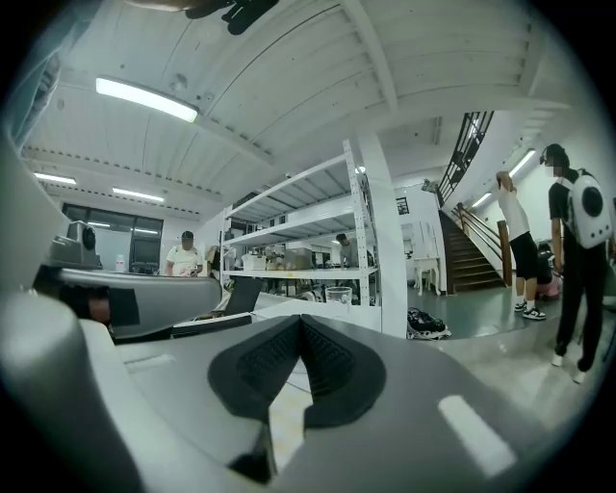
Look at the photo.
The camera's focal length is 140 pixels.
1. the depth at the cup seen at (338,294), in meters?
0.39m.
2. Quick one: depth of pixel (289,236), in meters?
1.71m.
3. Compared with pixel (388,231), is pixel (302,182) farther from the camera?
Yes.
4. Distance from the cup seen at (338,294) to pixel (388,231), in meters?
0.97m.
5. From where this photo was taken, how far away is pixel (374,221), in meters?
1.20m.
